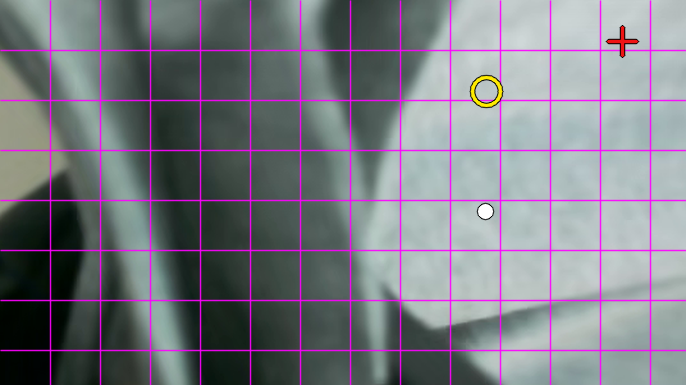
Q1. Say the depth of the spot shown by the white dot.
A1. 160 mm

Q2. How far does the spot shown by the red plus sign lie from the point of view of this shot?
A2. 169 mm

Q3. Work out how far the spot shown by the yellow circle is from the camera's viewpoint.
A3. 157 mm

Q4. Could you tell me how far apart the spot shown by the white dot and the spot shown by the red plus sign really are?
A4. 48 mm

